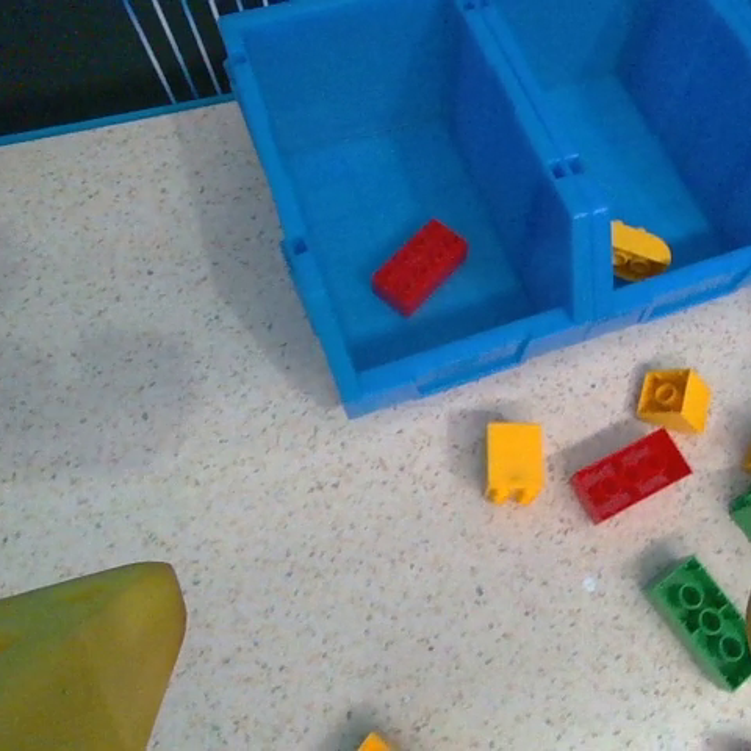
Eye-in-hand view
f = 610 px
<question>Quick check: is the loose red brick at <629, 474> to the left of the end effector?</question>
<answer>no</answer>
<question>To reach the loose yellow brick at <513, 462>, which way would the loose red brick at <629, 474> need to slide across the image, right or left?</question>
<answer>left</answer>
